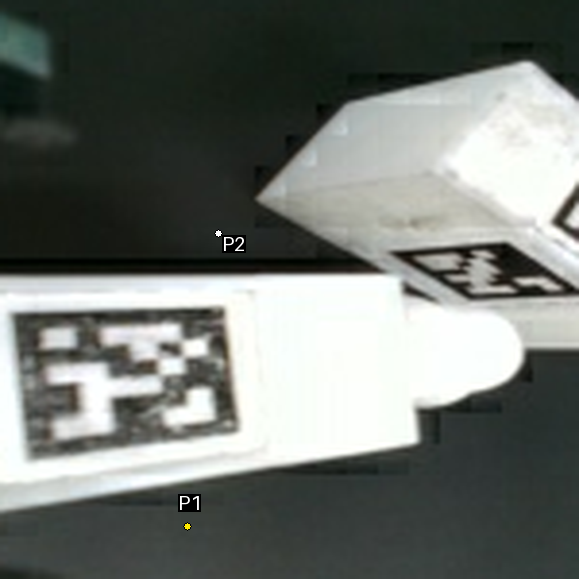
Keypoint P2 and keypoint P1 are 60 mm apart.
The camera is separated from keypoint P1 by 121 mm.
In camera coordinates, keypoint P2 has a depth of 130 mm.
